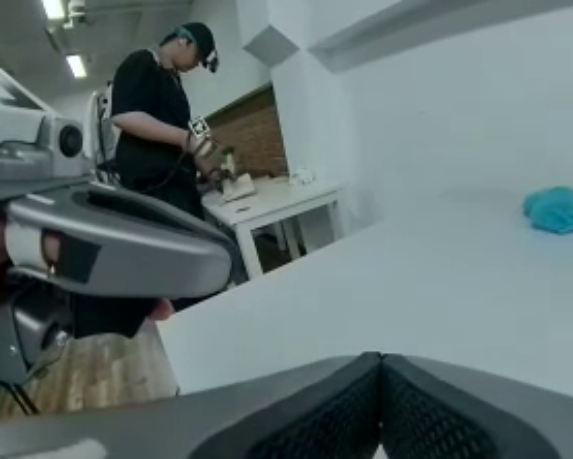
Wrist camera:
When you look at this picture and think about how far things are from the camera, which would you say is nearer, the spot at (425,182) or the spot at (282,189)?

The spot at (425,182) is closer.

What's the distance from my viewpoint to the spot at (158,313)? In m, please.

It's 0.18 m away.

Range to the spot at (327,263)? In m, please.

I'd say 0.69 m.

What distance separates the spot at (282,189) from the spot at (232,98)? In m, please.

Roughly 1.50 m in a straight line.

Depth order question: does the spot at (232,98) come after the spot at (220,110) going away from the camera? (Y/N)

N

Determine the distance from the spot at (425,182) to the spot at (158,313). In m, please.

Roughly 1.28 m.

